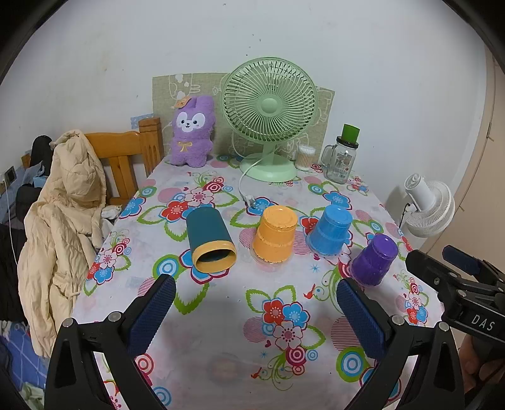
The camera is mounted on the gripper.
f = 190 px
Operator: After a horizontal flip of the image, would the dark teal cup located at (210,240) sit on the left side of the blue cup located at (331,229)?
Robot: No.
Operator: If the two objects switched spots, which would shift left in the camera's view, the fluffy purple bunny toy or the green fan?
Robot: The green fan.
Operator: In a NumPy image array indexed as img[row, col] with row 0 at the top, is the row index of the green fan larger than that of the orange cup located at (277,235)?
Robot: No.
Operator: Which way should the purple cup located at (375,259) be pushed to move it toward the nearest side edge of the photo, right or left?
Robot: Right.
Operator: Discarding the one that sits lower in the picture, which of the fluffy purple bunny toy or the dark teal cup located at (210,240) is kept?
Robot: The fluffy purple bunny toy.
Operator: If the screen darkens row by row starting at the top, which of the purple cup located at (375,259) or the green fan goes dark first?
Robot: The green fan.
